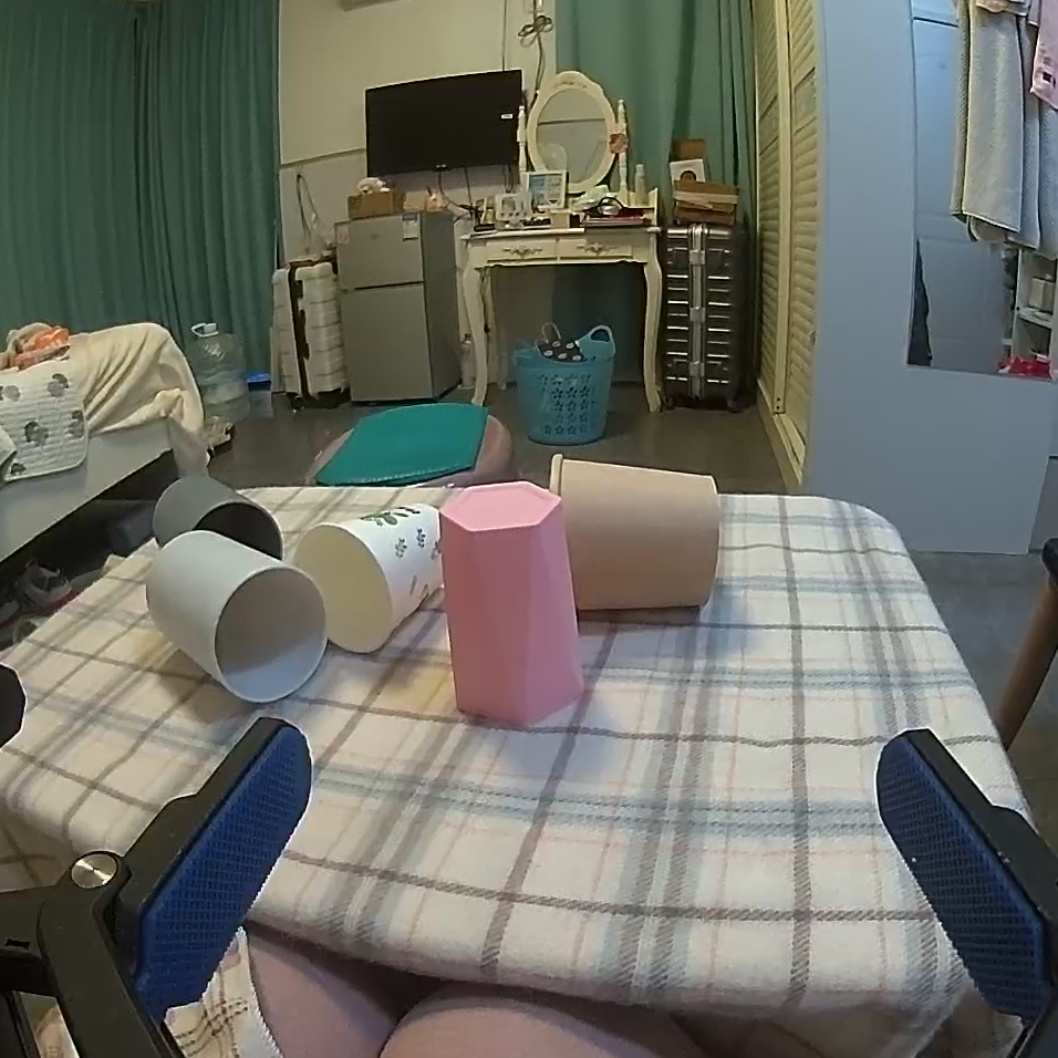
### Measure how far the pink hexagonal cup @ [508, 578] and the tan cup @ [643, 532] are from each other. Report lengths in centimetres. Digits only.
9

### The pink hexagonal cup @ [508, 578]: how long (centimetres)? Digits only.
11

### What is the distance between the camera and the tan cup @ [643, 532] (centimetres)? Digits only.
34

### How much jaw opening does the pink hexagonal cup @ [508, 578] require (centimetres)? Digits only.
5

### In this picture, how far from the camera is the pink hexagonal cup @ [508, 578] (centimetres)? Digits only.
27

